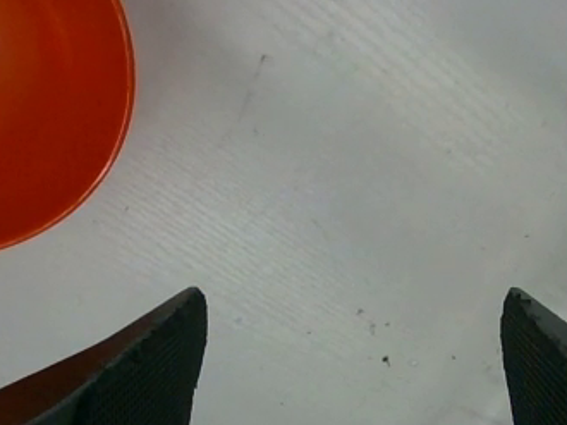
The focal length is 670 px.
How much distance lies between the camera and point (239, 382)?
31.4cm

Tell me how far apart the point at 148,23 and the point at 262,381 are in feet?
0.542

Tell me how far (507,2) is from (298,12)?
0.086m

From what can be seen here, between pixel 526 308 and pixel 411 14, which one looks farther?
pixel 411 14

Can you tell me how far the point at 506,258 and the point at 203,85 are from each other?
163mm

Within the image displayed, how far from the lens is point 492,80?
275 millimetres

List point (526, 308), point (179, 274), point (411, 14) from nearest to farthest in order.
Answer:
1. point (526, 308)
2. point (411, 14)
3. point (179, 274)

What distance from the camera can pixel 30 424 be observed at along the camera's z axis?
3.27 inches

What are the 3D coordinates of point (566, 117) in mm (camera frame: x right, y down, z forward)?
(127, -43, 288)

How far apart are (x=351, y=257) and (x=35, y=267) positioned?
12.8 centimetres

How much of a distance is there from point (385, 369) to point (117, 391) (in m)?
0.241

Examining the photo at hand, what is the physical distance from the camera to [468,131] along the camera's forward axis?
0.283 metres

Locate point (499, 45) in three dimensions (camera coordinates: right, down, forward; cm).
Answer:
(8.9, -6.9, 26.9)

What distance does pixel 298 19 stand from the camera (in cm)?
25.3

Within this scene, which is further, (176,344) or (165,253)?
(165,253)

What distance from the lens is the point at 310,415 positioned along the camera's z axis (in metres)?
0.329

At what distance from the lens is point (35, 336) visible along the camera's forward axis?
0.286m

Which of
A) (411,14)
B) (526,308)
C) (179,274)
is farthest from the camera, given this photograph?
(179,274)

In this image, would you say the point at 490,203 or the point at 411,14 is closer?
the point at 411,14

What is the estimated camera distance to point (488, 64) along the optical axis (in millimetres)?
272

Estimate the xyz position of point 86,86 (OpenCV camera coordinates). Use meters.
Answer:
(-0.058, -0.038, 0.212)

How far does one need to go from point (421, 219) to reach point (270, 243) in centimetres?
6.8

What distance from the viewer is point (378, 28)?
0.259 m
